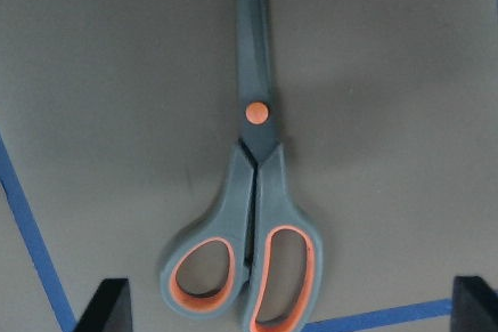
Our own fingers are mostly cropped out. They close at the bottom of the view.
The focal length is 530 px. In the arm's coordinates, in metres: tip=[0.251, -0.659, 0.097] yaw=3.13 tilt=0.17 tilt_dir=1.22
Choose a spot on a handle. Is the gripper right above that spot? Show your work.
Handle: pixel (278, 215)
Where the gripper would land: (284, 208)
Gap right in the picture ≈ -0.003 m
Gap up in the picture ≈ -0.003 m
Picture right, in the arm's axes = (cos(yaw), sin(yaw)) = (cos(3.13), sin(3.13)) = (-1.000, 0.012)
Picture up, in the arm's axes = (-sin(yaw), cos(yaw)) = (-0.012, -1.000)
Move = gap right × picture right + gap up × picture up = -0.003 × (-1.000, 0.012) + (-0.003) × (-0.012, -1.000) = (0.003, 0.003) m
Goal = tip + move = (0.251, -0.659) + (0.003, 0.003) = (0.254, -0.656) m
Length of the move = √(0.003² + 0.003²) = 0.004 m
Lined up (within 0.02 m)? 0.004 < 0.02, so yes
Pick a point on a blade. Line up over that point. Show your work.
Blade: pixel (252, 21)
Where the gripper would land: (284, 208)
Gap right in the picture ≈ -0.015 m
Gap up in the picture ≈ 0.087 m
Picture right, in the arm's axes = (cos(yaw), sin(yaw)) = (cos(3.13), sin(3.13)) = (-1.000, 0.012)
Picture up, in the arm's axes = (-sin(yaw), cos(yaw)) = (-0.012, -1.000)
Move = gap right × picture right + gap up × picture up = -0.015 × (-1.000, 0.012) + 0.087 × (-0.012, -1.000) = (0.014, -0.087) m
Goal = tip + move = (0.251, -0.659) + (0.014, -0.087) = (0.265, -0.746) m
Length of the move = √(0.014² + (-0.087)²) = 0.088 m
Lined up already (within 0.02 m)? 0.088 ≥ 0.02, so no
